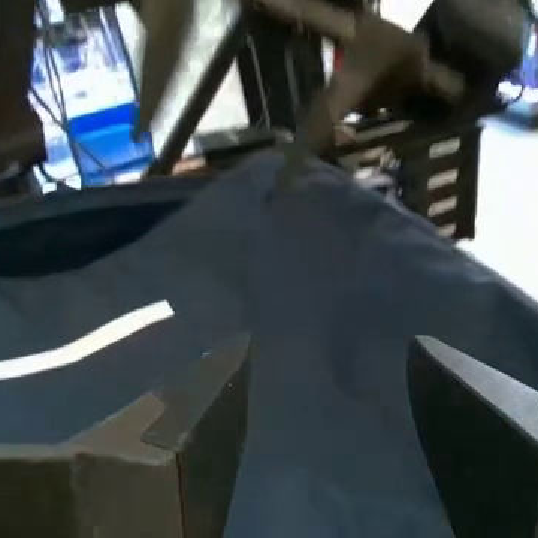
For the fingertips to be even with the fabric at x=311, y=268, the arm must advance 165 mm.
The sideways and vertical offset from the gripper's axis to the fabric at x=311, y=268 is 3 mm right and 36 mm down.
